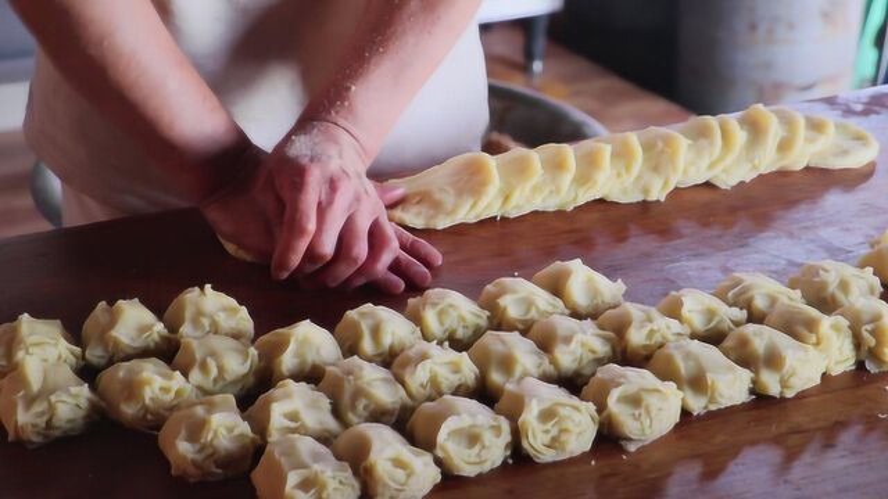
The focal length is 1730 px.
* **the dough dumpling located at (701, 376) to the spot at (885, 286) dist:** 0.24m
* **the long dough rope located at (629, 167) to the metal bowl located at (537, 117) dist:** 0.21m
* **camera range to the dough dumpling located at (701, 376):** 1.26m
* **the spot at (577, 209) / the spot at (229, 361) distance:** 0.38m
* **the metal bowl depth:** 1.70m
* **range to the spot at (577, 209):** 1.50m
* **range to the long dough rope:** 1.50m
